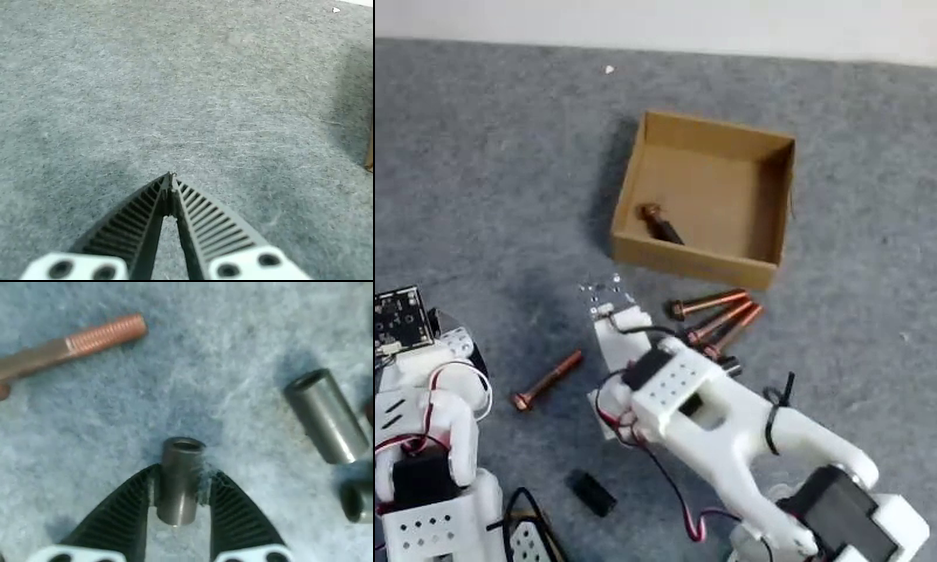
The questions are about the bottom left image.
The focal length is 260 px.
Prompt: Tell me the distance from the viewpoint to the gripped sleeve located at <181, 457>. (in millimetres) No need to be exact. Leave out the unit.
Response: 100

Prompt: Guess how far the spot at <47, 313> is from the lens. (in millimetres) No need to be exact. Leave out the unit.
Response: 98

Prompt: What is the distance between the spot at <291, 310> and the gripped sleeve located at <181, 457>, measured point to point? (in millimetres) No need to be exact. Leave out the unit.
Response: 66

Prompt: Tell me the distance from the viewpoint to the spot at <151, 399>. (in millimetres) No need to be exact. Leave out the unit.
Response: 107

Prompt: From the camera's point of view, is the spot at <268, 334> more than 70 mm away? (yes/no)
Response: yes

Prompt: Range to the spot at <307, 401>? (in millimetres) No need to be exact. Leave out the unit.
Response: 92

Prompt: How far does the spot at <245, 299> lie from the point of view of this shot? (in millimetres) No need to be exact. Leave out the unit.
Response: 93

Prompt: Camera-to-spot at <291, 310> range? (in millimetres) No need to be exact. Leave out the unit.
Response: 93

